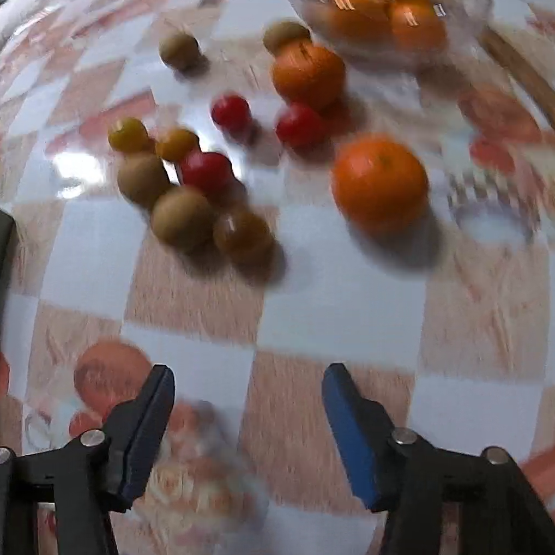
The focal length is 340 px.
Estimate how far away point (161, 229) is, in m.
0.136
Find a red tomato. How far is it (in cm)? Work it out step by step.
Location: (207, 173)
Edges: (180, 173), (233, 173)
Span in the image = 233 − 180 = 53 px
Physical span ≈ 2.3 cm
Distance from the camera = focal length × physical span / span in the image = 340 × 2.3 / 53 = 14.8 cm
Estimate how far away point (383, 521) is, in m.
0.106
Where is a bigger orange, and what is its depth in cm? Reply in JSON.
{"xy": [378, 178], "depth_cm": 10.6}
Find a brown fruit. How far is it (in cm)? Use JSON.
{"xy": [141, 178], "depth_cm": 14.3}
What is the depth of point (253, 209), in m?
0.148
